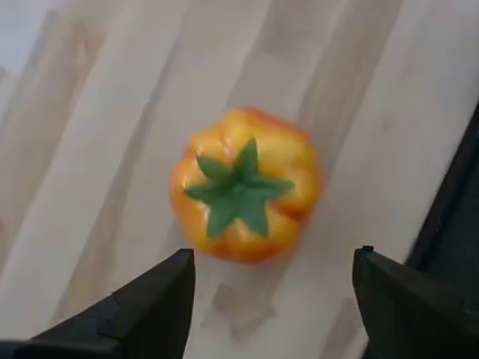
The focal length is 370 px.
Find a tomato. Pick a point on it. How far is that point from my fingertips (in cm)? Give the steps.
Where the fingertips would meet: pixel (276, 264), depth ~ 11.0 cm
Tomato: pixel (247, 178), depth ~ 16.7 cm
Ahead = object depth - fingertip depth = 16.7 - 11.0 = 5.7 cm
Right of the fingertips ~ -0.8 cm
Down from the fingertips ~ -2.9 cm
Total distance = sqrt(ahead**2 + right**2 + down**2) = sqrt(5.7**2 + (-0.8)**2 + (-2.9)**2) = 6.4 cm
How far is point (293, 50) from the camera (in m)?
0.23
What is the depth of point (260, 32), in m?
0.23
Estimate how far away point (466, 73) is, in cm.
21.9
